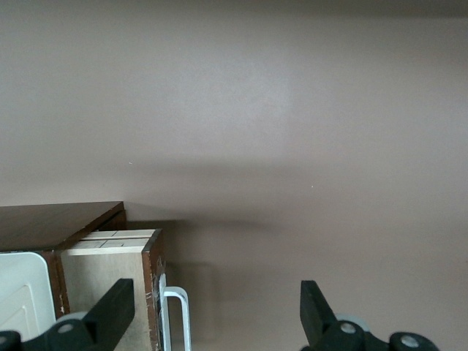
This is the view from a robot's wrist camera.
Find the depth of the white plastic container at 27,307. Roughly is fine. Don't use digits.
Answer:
Twenty-nine centimetres
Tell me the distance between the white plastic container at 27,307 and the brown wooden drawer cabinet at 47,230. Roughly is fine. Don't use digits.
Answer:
Twelve centimetres
